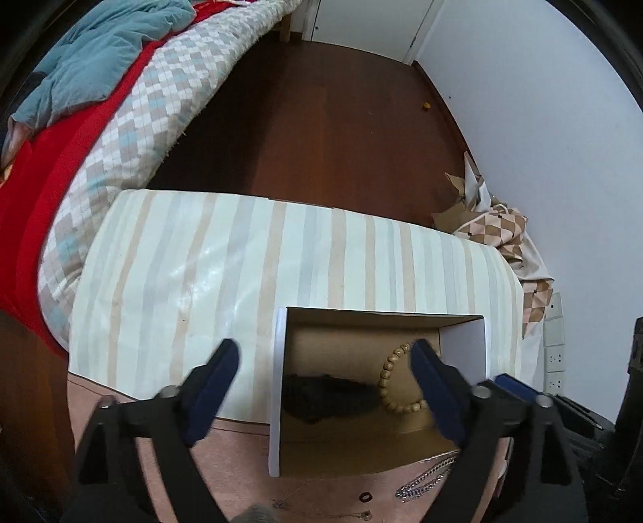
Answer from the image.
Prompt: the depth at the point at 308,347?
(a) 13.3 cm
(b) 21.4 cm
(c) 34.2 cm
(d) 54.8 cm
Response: b

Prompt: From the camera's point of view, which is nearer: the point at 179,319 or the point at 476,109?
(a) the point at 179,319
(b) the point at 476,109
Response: a

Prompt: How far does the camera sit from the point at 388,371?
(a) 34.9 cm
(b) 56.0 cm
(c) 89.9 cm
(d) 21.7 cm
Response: d

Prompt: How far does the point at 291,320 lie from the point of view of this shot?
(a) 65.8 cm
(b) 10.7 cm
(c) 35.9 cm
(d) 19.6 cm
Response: d

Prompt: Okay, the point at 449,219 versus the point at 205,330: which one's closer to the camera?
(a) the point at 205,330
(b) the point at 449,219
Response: a

